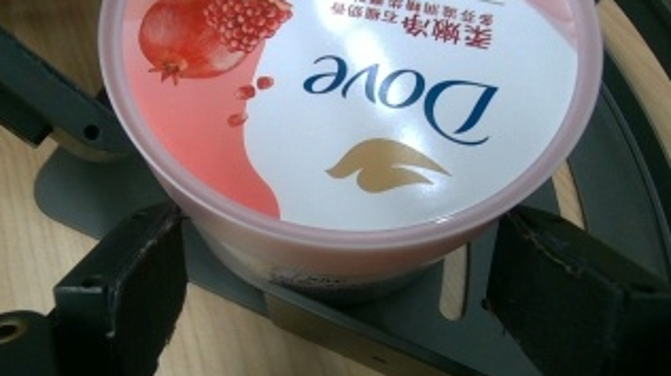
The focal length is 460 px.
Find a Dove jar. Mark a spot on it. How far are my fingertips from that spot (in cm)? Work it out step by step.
Where the fingertips would meet: pixel (328, 237), depth ≈ 11.2 cm
Dove jar: pixel (353, 92), depth ≈ 7.2 cm
Ahead = object depth − fingertip depth = 7.2 − 11.2 = -4.0 cm
Right of the fingertips ≈ 0.1 cm
Down from the fingertips ≈ -2.5 cm
Distance = √(ahead² + right² + down²) = √((-4.0)² + 0.1² + (-2.5)²) = 4.7 cm
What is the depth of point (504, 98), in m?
0.071
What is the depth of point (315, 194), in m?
0.067
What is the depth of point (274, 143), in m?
0.070
